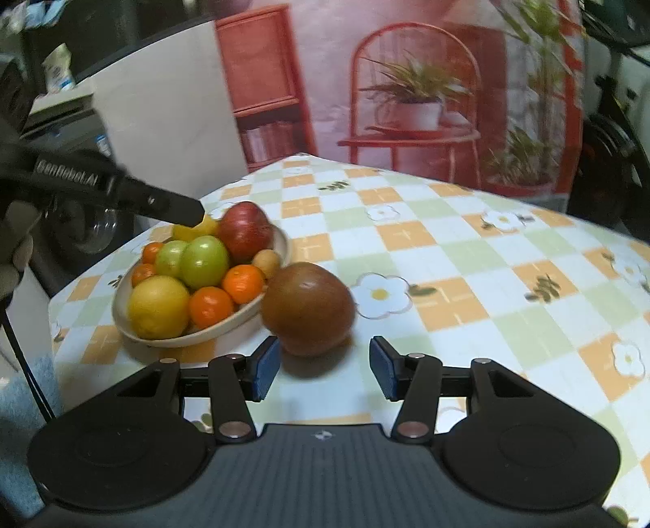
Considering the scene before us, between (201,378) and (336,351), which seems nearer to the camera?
(201,378)

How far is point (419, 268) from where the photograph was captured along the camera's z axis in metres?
0.27

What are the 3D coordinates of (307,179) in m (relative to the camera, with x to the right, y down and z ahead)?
(-0.027, -0.146, 0.491)

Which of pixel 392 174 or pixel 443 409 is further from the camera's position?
pixel 392 174

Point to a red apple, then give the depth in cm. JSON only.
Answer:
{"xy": [246, 232], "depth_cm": 27.1}

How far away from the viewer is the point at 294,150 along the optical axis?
810mm

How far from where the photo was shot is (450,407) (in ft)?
0.52

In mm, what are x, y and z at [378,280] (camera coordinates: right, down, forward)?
(49, 11, 268)

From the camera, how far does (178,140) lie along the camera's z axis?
3.408 feet

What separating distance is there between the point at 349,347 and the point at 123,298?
0.23 m

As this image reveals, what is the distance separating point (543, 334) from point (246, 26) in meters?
0.87

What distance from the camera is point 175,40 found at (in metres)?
0.79

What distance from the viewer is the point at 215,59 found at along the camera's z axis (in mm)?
866

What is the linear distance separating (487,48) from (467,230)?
0.76m

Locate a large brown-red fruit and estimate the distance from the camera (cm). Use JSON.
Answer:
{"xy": [308, 307], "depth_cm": 17.0}

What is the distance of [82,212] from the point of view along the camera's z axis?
0.92 meters

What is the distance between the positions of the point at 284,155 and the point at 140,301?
2.307 feet

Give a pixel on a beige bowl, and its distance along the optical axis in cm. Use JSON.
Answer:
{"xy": [233, 321], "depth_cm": 21.7}

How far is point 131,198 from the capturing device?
0.13 metres

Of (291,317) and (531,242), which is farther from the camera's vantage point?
(531,242)
